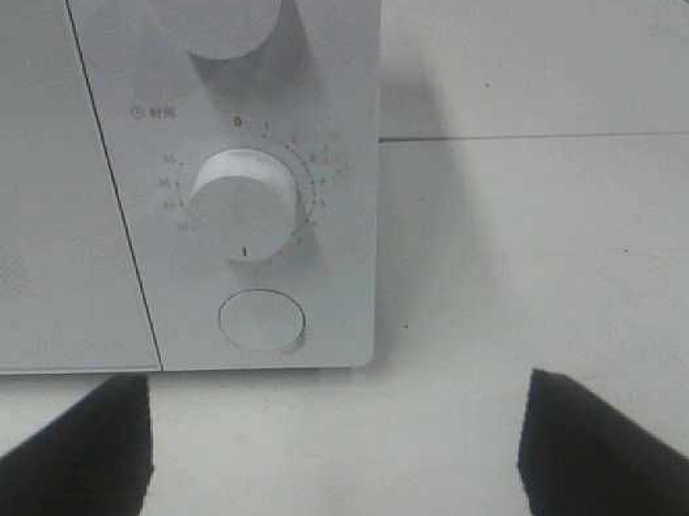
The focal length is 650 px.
Am I right that the surface at (557, 224) is closer to the camera than the surface at (532, 101), or not? Reply YES or NO. YES.
In terms of depth, which comes first from the camera: the surface at (450, 493) or the surface at (103, 133)? That's the surface at (103, 133).
What is the distance between the camera and the surface at (63, 140)? A rough figure will do. Depth: 23cm.
Which is the more faraway one, the surface at (571, 358) or the surface at (340, 288)? The surface at (571, 358) lies farther out.
Measure how far the surface at (340, 288) and the surface at (103, 133) are from each other. A rough figure will do. My estimate is 11cm.
How far is the surface at (571, 358) to the surface at (557, 224)? A rough figure will do. They're about 12cm apart.
